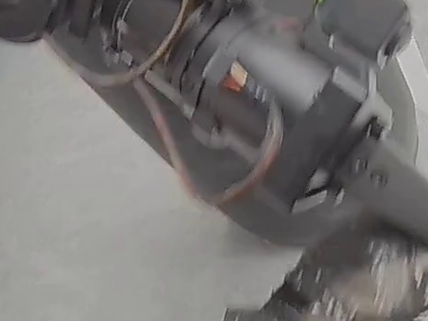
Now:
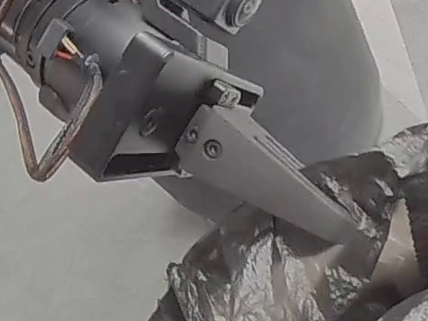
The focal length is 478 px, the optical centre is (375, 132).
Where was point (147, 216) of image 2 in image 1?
[203, 238]
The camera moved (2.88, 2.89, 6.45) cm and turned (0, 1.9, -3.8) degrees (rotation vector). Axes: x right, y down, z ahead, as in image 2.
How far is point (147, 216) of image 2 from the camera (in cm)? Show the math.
In image 1: (203, 238)
Lens distortion: too large to triangulate
Depth: about 69.1 cm
